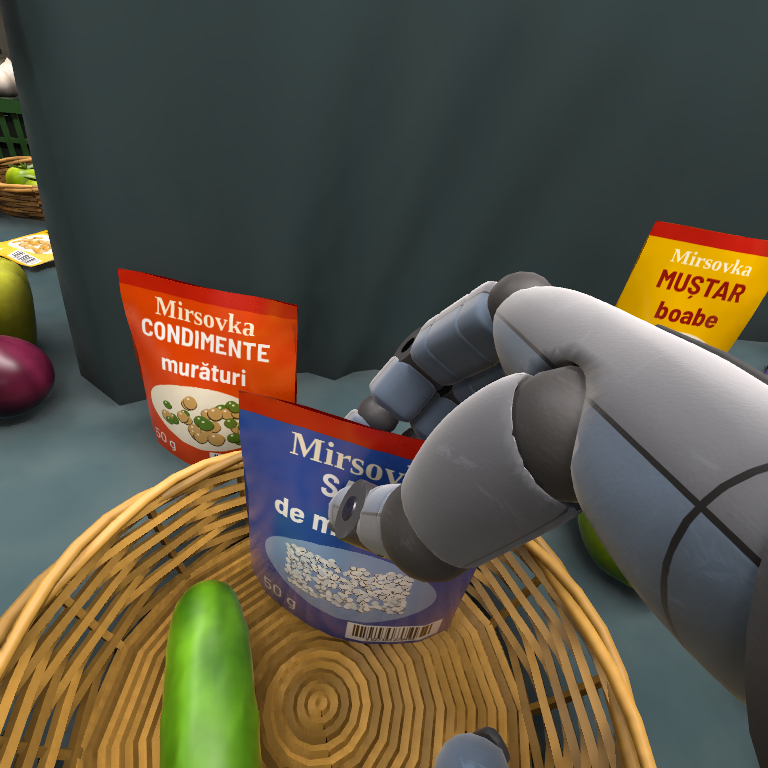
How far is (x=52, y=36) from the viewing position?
0.605 ft

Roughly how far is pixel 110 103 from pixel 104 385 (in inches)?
6.29

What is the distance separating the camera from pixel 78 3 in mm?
182

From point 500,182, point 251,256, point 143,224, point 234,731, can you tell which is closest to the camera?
point 234,731

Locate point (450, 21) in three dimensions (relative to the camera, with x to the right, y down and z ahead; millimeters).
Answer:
(35, -191, 233)

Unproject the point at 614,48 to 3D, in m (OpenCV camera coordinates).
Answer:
(0.141, -0.206, 0.271)

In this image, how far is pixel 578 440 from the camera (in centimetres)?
6.4

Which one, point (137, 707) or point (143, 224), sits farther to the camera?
point (143, 224)

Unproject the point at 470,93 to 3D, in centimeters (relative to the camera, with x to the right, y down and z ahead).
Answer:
(5.0, -16.9, 25.7)

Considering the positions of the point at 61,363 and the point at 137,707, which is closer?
the point at 137,707

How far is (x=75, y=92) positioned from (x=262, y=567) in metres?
0.223

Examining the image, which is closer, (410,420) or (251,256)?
(410,420)

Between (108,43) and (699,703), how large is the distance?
1.229 ft

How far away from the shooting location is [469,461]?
76 mm

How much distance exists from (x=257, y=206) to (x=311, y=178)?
34mm

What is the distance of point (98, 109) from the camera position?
0.201 m

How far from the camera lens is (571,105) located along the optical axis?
11.05 inches

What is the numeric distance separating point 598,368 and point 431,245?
10.15 inches

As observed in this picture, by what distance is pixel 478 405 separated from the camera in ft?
0.256

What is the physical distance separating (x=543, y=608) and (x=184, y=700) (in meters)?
0.132

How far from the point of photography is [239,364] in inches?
8.56

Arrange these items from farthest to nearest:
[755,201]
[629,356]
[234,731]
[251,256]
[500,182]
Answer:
[755,201]
[500,182]
[251,256]
[234,731]
[629,356]

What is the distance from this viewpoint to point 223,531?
216mm
